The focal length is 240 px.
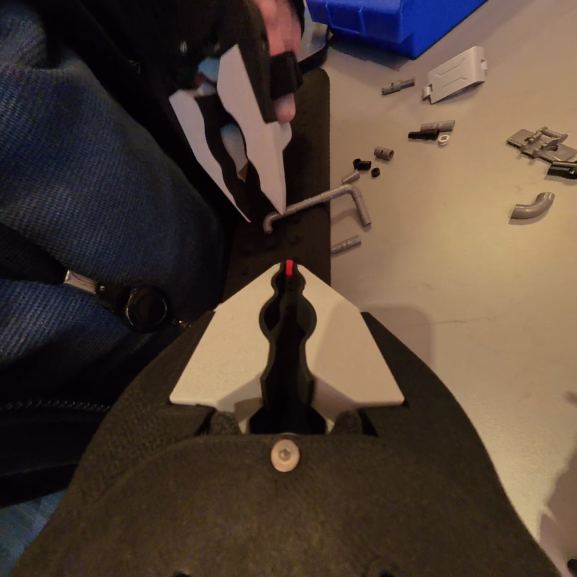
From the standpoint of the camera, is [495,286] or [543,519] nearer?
[543,519]

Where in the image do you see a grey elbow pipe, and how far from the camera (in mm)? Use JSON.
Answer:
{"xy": [534, 209], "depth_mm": 144}

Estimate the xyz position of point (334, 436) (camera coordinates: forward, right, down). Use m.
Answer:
(0.053, 0.010, 0.033)

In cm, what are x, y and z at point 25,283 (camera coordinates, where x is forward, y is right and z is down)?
(12.5, -13.6, -0.3)

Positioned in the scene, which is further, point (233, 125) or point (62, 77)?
point (233, 125)

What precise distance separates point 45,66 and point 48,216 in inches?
3.60

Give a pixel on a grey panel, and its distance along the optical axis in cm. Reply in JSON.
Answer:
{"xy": [453, 74], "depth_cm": 20.3}

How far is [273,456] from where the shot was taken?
0.050m

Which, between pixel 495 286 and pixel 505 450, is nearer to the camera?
pixel 505 450

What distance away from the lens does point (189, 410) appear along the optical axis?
62 millimetres

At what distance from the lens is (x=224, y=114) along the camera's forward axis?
0.622 ft

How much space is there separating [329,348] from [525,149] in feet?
0.666

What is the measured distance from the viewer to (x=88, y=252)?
0.146 m

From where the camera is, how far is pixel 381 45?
27.9 cm

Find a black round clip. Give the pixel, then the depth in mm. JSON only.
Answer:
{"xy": [143, 307], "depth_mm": 167}

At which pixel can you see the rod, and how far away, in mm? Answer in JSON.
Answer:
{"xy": [315, 201], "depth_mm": 212}

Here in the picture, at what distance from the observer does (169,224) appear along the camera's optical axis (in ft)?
0.635

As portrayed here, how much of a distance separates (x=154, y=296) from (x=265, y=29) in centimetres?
17.8

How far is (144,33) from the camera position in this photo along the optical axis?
152 millimetres

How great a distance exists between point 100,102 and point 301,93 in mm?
226

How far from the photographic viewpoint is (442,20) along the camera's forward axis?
0.767ft

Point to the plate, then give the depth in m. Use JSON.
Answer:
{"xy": [312, 150], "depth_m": 0.247}

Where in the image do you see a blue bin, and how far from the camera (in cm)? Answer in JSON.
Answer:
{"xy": [390, 25], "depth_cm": 22.9}
